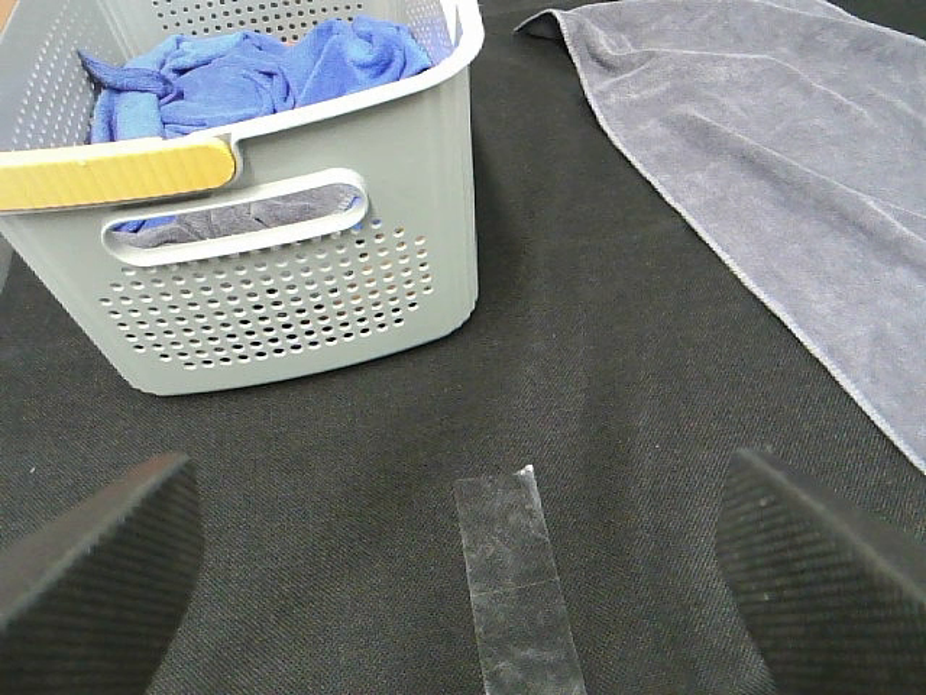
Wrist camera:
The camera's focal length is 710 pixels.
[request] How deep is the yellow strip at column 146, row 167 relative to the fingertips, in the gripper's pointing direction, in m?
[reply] 0.195
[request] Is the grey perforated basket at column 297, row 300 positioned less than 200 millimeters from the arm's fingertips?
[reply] No
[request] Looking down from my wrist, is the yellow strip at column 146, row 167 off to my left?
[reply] Yes
